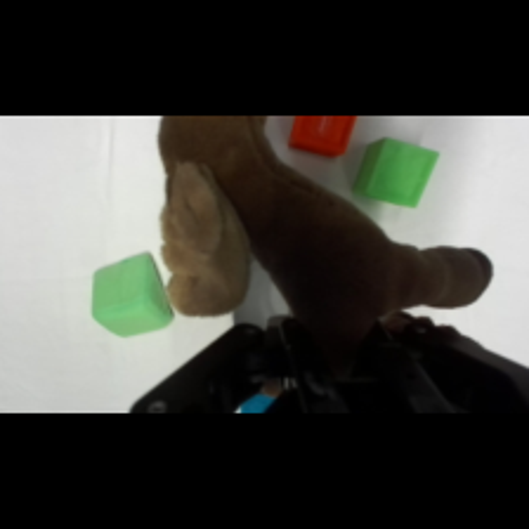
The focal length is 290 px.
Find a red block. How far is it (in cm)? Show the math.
Position in the image: (322, 131)
Edges: (289, 136), (348, 136)
Size in the image = 348 − 289 = 59 px
True size ≈ 5.6 cm
Depth = focal length × true size ÷ size in the image = 290 × 5.6 ÷ 59 = 27.5 cm
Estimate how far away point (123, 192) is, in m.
0.346
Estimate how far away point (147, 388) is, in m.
0.421
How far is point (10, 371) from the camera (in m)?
0.419
